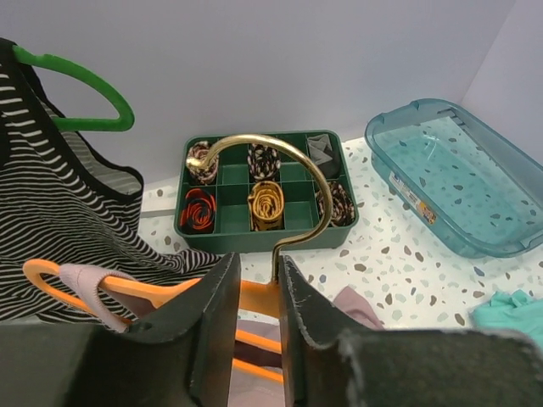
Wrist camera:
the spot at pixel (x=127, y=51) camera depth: 19.3 in
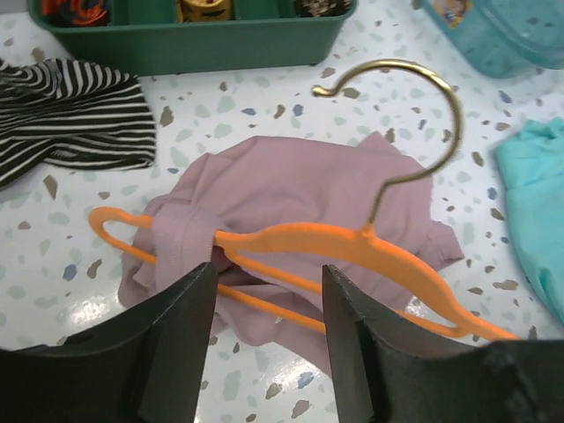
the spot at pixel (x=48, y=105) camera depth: 13.4 in
